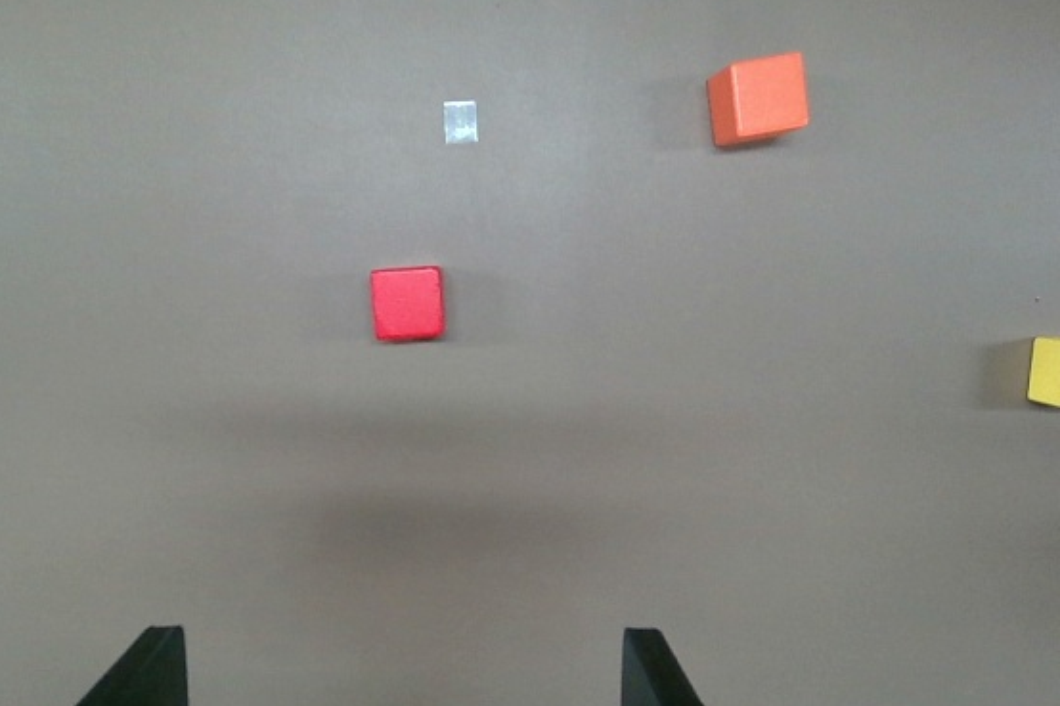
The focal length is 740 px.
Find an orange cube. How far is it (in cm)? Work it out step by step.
Pixel: (760, 98)
Opposite edges: (751, 61), (765, 138)
Apparent size = sqrt((765 - 751)**2 + (138 - 61)**2) = 78 px
Real size ~ 5.2 cm
Depth = focal length * real size / apparent size = 740 * 5.2 / 78 = 49.3 cm
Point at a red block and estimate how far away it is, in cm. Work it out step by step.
Pixel: (406, 295)
Opposite edges: (372, 306), (442, 301)
Apparent size = sqrt((442 - 372)**2 + (306 - 301)**2) = 70 px
Real size ~ 5.0 cm
Depth = focal length * real size / apparent size = 740 * 5.0 / 70 = 52.9 cm
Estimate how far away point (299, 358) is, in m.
0.577
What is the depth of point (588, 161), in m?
0.553
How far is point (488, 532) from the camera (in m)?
0.597
